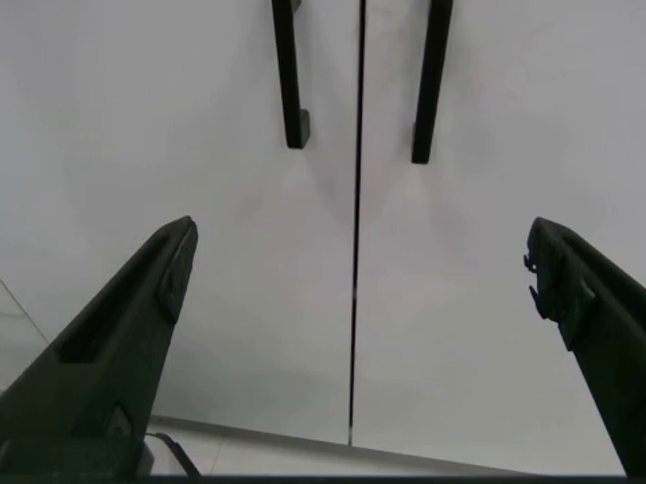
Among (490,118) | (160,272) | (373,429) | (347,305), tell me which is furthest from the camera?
(373,429)

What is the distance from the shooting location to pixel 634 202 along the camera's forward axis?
0.843 feet

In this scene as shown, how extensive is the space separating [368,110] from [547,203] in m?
0.13

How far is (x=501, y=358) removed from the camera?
1.271 feet

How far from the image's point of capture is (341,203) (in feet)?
0.99

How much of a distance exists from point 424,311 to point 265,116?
0.664 ft

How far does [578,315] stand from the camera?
96 millimetres

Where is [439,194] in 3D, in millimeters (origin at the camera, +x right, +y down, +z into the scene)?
(75, -31, 283)

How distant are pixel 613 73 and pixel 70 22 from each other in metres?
0.29

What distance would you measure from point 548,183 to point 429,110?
90mm

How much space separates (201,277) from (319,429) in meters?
0.30

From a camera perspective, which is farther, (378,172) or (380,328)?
(380,328)

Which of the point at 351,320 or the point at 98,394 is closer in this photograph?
the point at 98,394

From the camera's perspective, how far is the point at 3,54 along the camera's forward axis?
270mm

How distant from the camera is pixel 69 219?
36.8 centimetres

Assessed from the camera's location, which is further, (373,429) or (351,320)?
(373,429)

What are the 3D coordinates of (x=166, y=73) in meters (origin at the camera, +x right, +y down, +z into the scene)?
(-0.092, -0.098, 0.257)

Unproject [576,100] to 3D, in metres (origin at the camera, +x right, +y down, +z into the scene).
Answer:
(0.133, -0.075, 0.226)

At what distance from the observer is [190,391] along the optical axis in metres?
0.56

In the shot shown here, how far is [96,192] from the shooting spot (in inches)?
13.36

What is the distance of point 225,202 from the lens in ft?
1.05

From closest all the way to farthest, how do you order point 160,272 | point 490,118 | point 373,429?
point 160,272
point 490,118
point 373,429

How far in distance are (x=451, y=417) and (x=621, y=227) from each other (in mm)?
295
